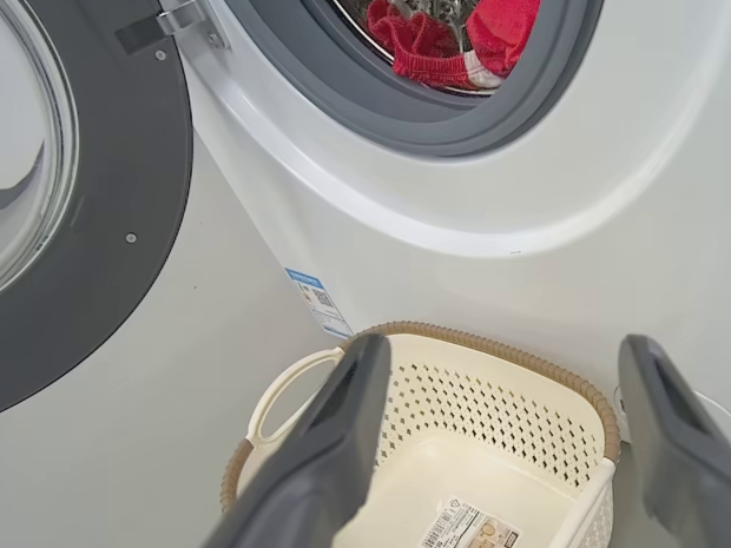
- Depth estimate for the spot at pixel (x=446, y=121), please. Tell me briefly.
- Estimated at 39.6 centimeters.
- Depth estimate for the spot at pixel (x=369, y=39), please. Tell me briefly.
- Estimated at 50.7 centimeters.
- Depth estimate for the spot at pixel (x=559, y=285), please. Tell me briefly.
- Estimated at 40.0 centimeters.
- Depth estimate for the spot at pixel (x=343, y=283), please. Tell me briefly.
- Estimated at 65.2 centimeters.
- Depth estimate for the spot at pixel (x=487, y=332), please. Tell me briefly.
- Estimated at 51.2 centimeters.
- Depth estimate for the spot at pixel (x=575, y=33), please. Tell me briefly.
- Estimated at 28.3 centimeters.
